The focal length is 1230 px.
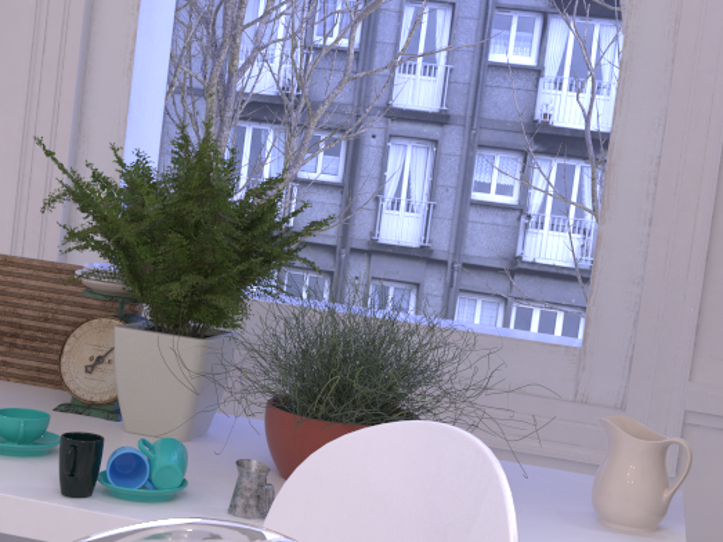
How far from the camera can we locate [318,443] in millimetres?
1751

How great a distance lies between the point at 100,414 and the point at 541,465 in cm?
87

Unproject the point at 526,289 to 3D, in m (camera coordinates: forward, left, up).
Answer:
(5.76, -0.78, -0.09)

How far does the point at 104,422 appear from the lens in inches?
82.0

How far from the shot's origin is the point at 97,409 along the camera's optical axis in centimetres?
213

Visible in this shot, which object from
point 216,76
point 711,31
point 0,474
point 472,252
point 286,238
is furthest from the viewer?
point 472,252

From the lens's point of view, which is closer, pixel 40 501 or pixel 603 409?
pixel 40 501

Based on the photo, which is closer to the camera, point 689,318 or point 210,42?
point 689,318

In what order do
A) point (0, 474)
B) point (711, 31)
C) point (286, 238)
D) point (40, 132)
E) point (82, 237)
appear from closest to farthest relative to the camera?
point (0, 474) → point (82, 237) → point (286, 238) → point (711, 31) → point (40, 132)

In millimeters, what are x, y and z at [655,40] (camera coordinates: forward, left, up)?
(2374, -575, 449)

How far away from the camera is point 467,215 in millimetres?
5812

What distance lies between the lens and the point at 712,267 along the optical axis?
2326 mm

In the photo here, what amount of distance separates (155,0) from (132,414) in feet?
3.55

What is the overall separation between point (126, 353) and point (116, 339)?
0.03m

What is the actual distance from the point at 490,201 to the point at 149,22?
10.7 ft

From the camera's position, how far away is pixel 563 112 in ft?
18.7

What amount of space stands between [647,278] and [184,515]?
1.14 meters

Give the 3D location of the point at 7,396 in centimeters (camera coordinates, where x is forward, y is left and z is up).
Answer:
(221, 63, -22)

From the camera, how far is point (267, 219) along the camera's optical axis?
2078mm

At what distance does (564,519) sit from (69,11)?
1.55 m

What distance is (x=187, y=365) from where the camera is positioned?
1.96 meters

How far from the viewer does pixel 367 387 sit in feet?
5.74

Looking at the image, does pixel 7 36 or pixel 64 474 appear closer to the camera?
pixel 64 474
